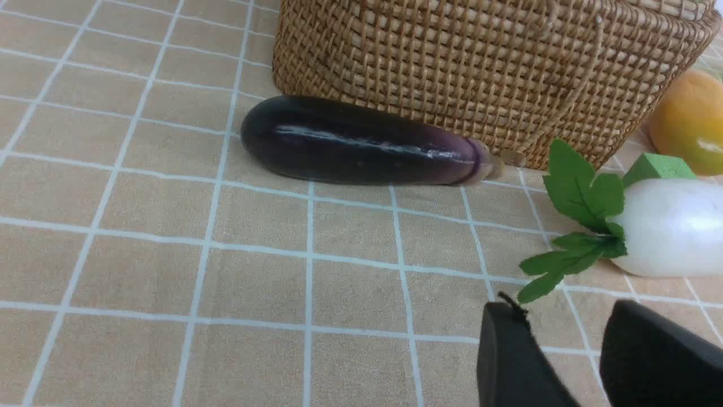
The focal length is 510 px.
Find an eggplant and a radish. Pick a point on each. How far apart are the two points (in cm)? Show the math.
Eggplant: pixel (361, 141), depth ≈ 27.0 cm
Radish: pixel (672, 226), depth ≈ 27.1 cm
Difference across the image ≈ 17.0 cm
Depth difference = 27.1 − 27.0 = 0.1 cm
Straight-line distance = √(difference across the image² + depth difference²) = √(17.0² + 0.1²) = 17.0 cm
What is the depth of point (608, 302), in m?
0.29
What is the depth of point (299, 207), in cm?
26.6
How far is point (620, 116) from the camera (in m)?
0.32
